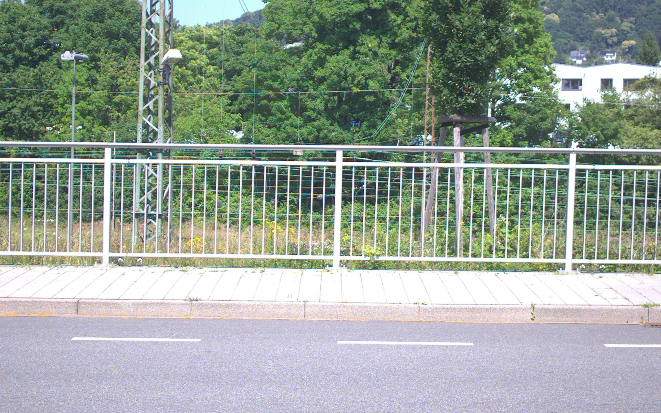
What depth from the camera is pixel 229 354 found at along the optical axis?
26.3 ft

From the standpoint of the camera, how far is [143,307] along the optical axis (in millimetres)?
10371

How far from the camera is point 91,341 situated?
27.8 ft

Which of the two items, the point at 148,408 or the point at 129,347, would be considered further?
the point at 129,347

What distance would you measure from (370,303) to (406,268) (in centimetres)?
192

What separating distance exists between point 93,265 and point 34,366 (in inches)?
179

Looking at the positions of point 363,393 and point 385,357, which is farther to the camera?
point 385,357

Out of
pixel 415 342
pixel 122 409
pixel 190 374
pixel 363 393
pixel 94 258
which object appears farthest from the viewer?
pixel 94 258

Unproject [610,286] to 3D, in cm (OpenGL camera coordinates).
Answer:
(264, -78, -1105)

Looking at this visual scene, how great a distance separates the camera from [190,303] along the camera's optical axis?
10.3 meters

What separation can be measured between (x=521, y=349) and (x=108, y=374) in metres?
2.97

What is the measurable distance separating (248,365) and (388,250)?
5.32 meters

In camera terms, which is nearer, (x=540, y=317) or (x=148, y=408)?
(x=148, y=408)

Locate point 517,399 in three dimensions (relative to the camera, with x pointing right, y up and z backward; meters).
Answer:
(1.05, -1.09, -6.56)

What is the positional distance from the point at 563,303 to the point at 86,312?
13.5ft

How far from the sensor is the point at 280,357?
25.8ft

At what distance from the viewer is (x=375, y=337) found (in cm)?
882

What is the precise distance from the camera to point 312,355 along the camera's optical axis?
805 cm

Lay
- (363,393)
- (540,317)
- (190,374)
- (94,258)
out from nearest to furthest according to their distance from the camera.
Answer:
(363,393)
(190,374)
(540,317)
(94,258)

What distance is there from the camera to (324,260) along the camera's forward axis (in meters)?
12.8

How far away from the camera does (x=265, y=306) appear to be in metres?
10.3

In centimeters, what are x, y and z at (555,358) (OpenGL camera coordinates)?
(155, -106, -807)

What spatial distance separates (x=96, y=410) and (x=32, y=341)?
7.69 ft
